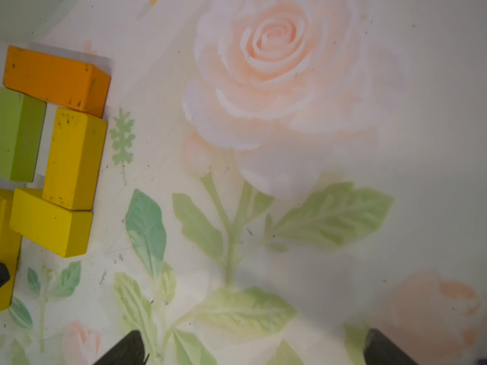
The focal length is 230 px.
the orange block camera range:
15 cm
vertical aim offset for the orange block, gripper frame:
up: 9 cm
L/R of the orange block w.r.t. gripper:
left
